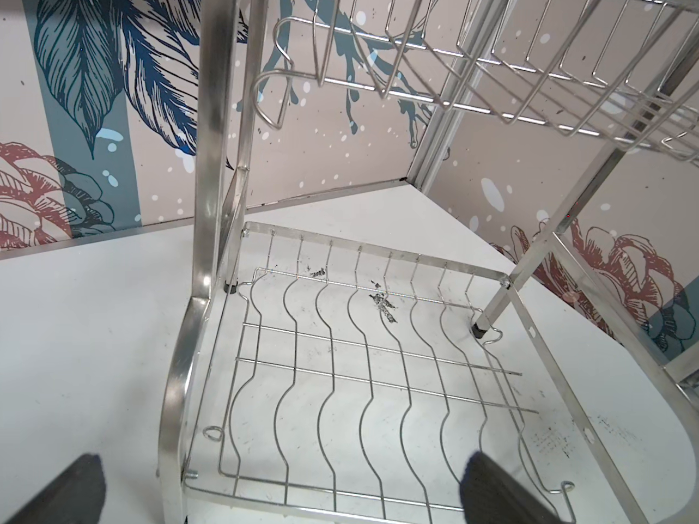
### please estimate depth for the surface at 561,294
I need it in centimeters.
Estimated at 69.1 cm.

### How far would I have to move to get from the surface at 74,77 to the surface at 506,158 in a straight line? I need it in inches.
Best guess: 26.0 in.

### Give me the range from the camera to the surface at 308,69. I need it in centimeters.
Roughly 52.4 cm from the viewpoint.

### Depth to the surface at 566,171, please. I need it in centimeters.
The surface at 566,171 sits about 64.3 cm away.

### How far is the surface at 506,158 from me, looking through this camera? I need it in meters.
The surface at 506,158 sits about 0.702 m away.

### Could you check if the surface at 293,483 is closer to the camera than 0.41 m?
Yep.

